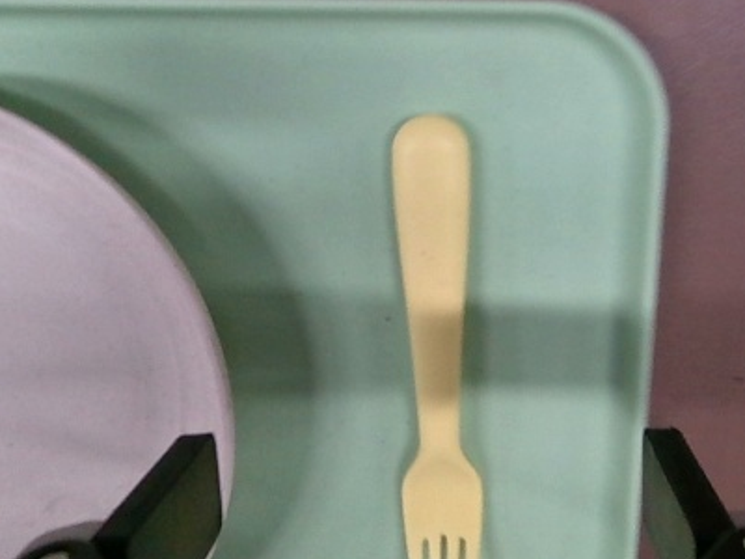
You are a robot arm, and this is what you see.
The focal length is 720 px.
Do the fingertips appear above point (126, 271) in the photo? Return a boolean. False
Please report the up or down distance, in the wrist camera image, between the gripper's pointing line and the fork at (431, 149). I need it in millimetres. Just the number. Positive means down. -63
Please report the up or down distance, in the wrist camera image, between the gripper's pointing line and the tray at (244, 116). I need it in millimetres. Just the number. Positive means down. -72
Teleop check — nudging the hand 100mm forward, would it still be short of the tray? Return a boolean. False
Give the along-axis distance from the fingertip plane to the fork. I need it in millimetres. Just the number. 51
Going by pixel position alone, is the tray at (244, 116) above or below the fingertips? Above
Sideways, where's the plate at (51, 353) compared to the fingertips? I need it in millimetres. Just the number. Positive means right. -126
